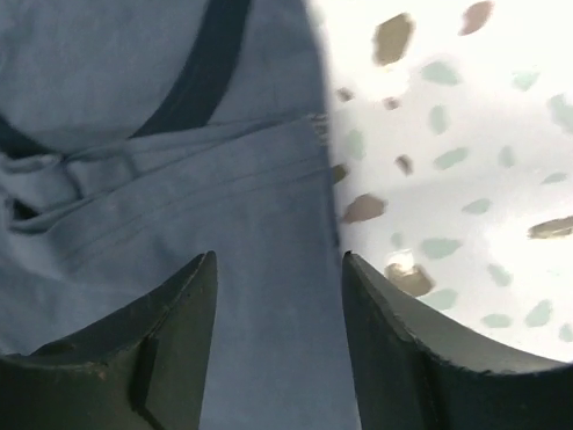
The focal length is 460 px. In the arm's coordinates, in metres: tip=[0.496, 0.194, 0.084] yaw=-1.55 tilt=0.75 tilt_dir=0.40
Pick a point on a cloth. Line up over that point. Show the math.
Cloth: at (67, 26)
Going straight down, the gripper lands at: (323, 224)
Offset right in the picture ≈ -0.132 m
Offset up in the picture ≈ 0.093 m
Picture right, in the arm's axes = (cos(yaw), sin(yaw)) = (cos(-1.55), sin(-1.55)) = (0.021, -1.000)
Picture up, in the arm's axes = (-sin(yaw), cos(yaw)) = (1.000, 0.021)
Move = offset right * picture right + offset up * picture up = -0.132 * (0.021, -1.000) + 0.093 * (1.000, 0.021) = (0.090, 0.134) m
New position = tip + move = (0.496, 0.194) + (0.090, 0.134) = (0.586, 0.328) m
Length of the move = sqrt(0.090^2 + 0.134^2) = 0.161 m
Lined up before the move (within 0.02 m)? 0.161 >= 0.02, so no
